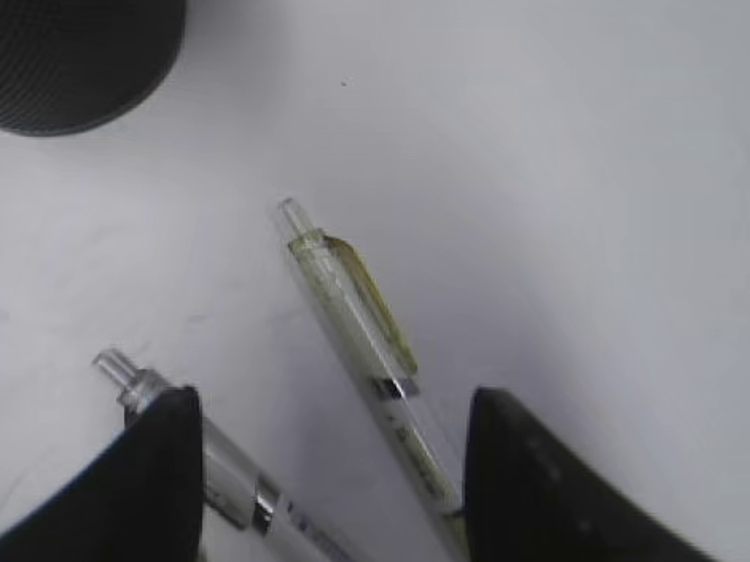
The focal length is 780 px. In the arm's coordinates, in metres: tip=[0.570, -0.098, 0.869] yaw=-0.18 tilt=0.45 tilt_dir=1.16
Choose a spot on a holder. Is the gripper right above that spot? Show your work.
Holder: at (45, 42)
Spot straight below the gripper: (287, 374)
Gap right in the image ≈ -0.052 m
Gap up in the image ≈ 0.071 m
Image right, in the arm's axes = (cos(yaw), sin(yaw)) = (cos(-0.18), sin(-0.18)) = (0.984, -0.179)
Image up, in the arm's axes = (-sin(yaw), cos(yaw)) = (0.179, 0.984)
Move = gap right × image right + gap up × image up = -0.052 × (0.984, -0.179) + 0.071 × (0.179, 0.984) = (-0.038, 0.079) m
Goal = tip + move = (0.570, -0.098) + (-0.038, 0.079) = (0.532, -0.019) m
Length of the move = √((-0.038)² + 0.079²) = 0.088 m
Lined up (within 0.02 m)? 0.088 ≥ 0.02, so no
